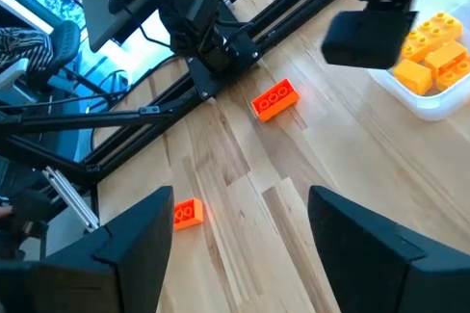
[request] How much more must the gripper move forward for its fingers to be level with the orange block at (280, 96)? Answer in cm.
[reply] 36
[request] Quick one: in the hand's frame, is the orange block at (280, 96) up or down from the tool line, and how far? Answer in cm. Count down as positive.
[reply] 4
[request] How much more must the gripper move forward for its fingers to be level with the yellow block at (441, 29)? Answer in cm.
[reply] 29
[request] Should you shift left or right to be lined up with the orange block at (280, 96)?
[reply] right
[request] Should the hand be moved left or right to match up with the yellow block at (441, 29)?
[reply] right
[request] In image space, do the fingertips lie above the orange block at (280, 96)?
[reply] no
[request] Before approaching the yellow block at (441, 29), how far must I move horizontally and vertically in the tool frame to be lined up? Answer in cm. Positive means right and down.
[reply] [25, -6]
